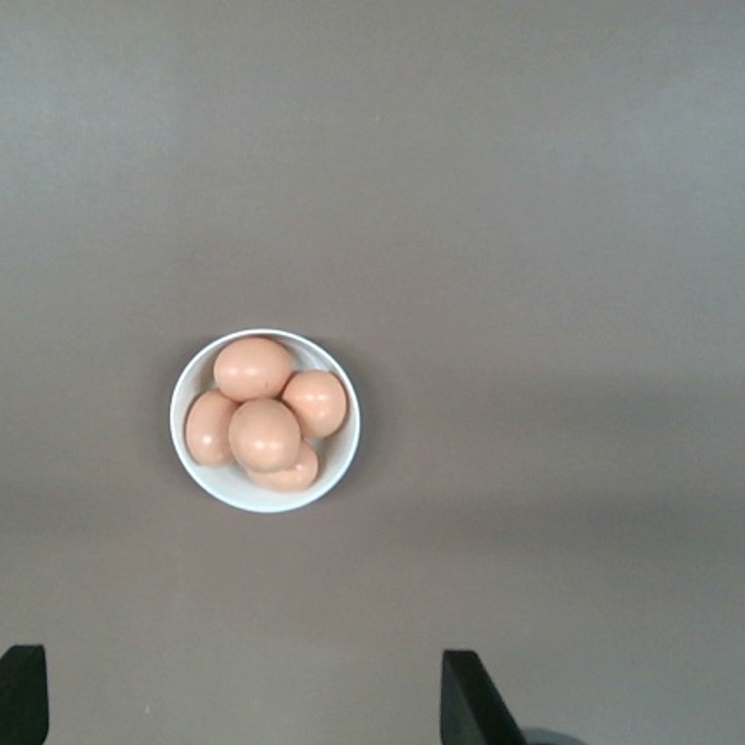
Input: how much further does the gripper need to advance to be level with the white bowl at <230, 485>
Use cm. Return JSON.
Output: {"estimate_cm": 27.5}
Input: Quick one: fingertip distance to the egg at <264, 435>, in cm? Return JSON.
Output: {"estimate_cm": 23.8}
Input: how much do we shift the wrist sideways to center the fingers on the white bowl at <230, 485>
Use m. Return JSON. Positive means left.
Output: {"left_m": 0.028}
